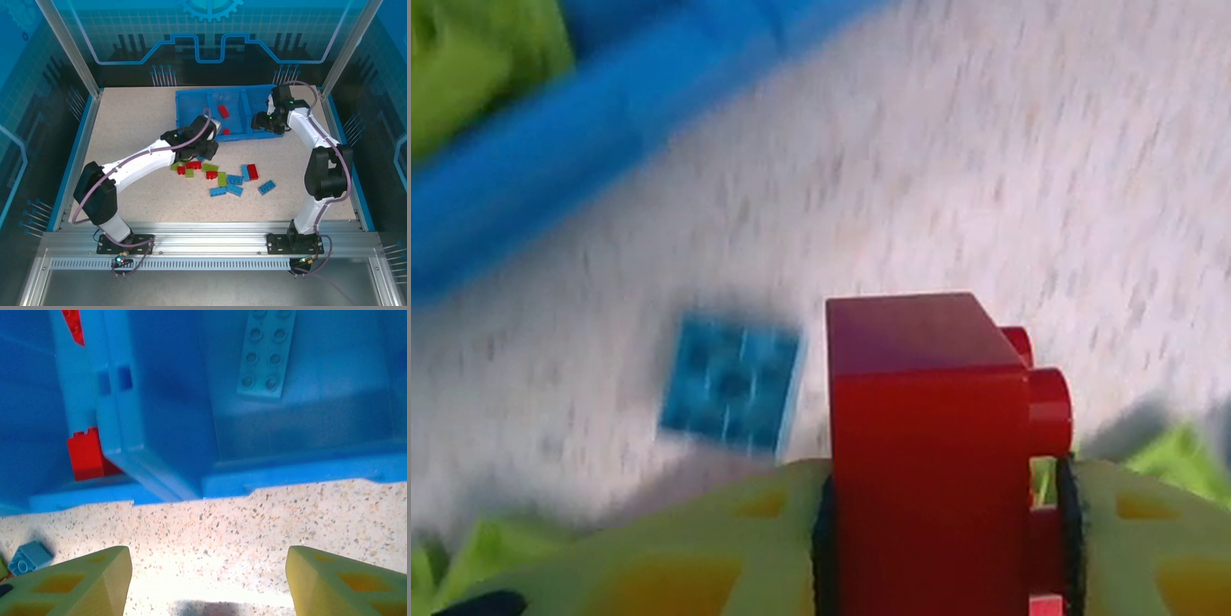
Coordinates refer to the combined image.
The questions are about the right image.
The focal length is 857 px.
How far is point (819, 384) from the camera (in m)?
0.241
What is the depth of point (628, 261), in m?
0.246
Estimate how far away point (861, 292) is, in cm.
24.7
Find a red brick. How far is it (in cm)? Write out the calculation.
Position in the image: (929, 415)
Edge pixels: (835, 488), (1032, 483)
Size in the image = sqrt((1032 - 835)^2 + (488 - 483)^2) = 197 px
True size ≈ 2.0 cm
Distance from the camera = focal length * true size / size in the image = 857 * 2.0 / 197 = 8.7 cm
